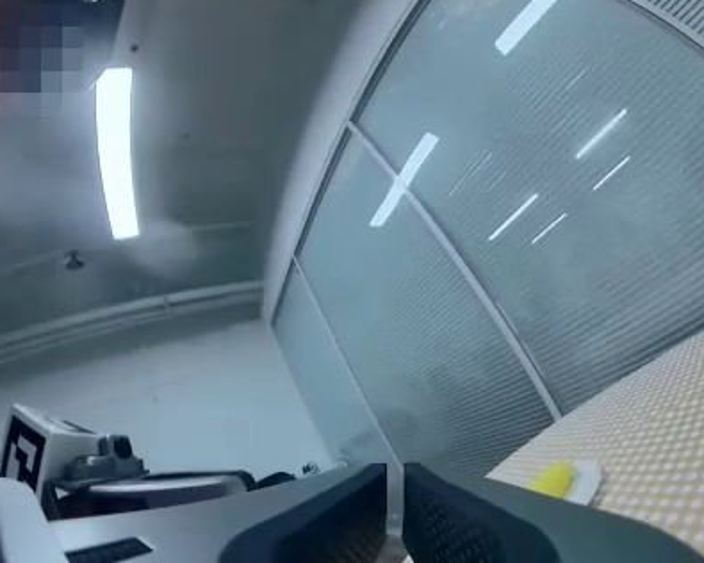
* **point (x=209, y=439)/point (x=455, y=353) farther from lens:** Point (x=209, y=439).
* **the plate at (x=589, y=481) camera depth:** 0.21 meters.
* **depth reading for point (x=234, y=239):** 2.72 meters.
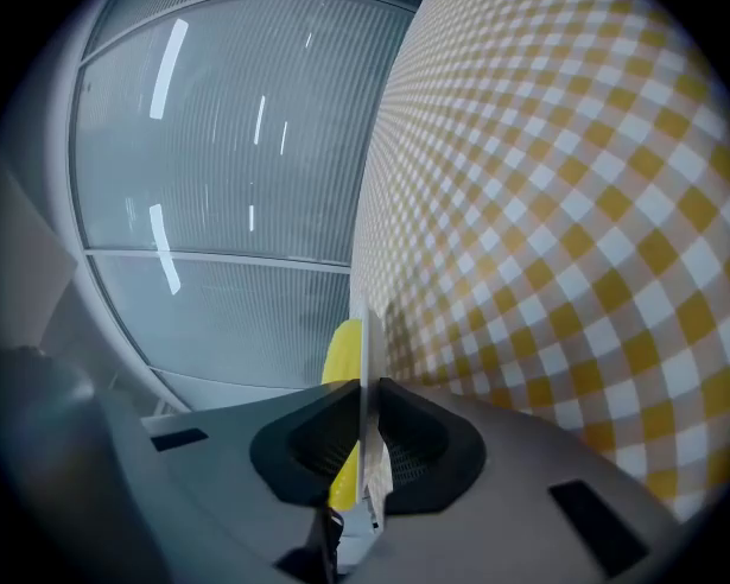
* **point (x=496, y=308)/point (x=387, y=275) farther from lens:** Point (x=387, y=275).
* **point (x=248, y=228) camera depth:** 0.58 meters.
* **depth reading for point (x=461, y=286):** 0.10 meters.
